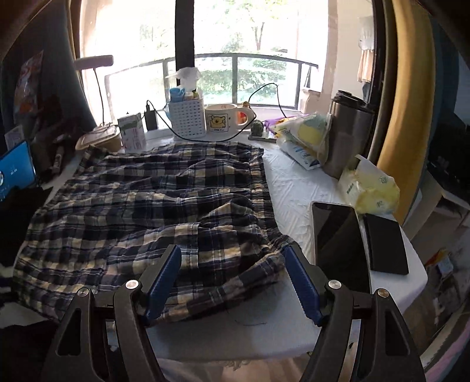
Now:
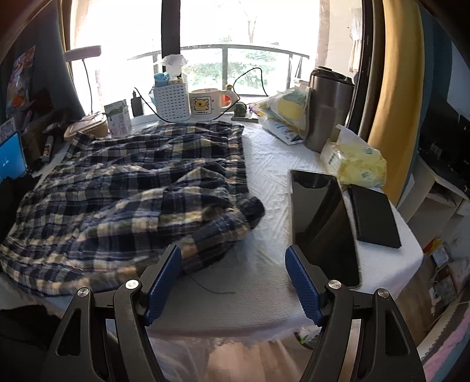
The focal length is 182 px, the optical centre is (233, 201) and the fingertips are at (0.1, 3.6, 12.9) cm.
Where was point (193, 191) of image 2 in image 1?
[227, 228]
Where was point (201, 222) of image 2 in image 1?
[240, 258]
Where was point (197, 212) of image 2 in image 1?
[235, 248]
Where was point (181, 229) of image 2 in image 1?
[222, 265]
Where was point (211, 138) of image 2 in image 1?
[233, 165]
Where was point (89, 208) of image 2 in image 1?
[110, 234]
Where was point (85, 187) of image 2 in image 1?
[105, 212]
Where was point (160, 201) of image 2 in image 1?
[195, 237]
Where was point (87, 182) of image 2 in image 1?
[107, 208]
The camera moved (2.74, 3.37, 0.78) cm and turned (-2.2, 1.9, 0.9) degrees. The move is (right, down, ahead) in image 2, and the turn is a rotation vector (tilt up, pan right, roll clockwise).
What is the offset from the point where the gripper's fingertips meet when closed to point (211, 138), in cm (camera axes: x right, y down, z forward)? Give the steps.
Match in image 1: (233, 165)
Lens distortion: too large to triangulate
Depth by eye ≈ 29.6 cm
Right of the camera ≈ -3.8 cm
Down from the camera ≈ -10.7 cm
Offset = (right, down, depth) − fingertips = (-3.8, -10.7, 29.6) − (0.1, 3.6, 12.9) = (-3.9, -14.3, 16.7) cm
Would the fingertips close on that exact spot? no
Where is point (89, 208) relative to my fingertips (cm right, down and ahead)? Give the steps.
Match in image 1: (110, 234)
Lens distortion: too large to triangulate
Depth by eye ≈ 20.9 cm
Right of the camera ≈ -21.7 cm
Down from the camera ≈ 1.1 cm
Offset = (right, down, depth) − fingertips = (-21.7, 1.1, 20.9) − (0.1, 3.6, 12.9) = (-21.8, -2.5, 8.0) cm
Would the fingertips close on that exact spot? no
